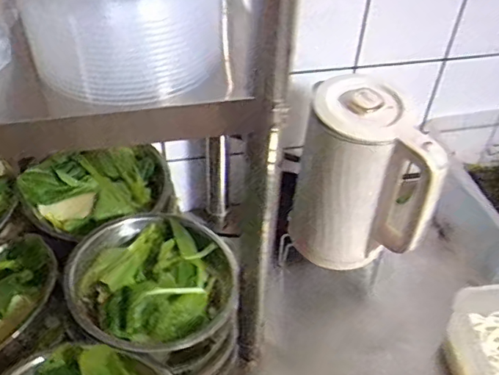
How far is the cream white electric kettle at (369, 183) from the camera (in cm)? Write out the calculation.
Endpoints: (354, 74), (354, 269)
Actual size ≈ 26.8 cm
Apparent size = 269 - 74 = 195 px
Focal length ≈ 530 px
Depth = focal length × actual size / apparent size = 530 × 26.8 / 195 = 72.8 cm
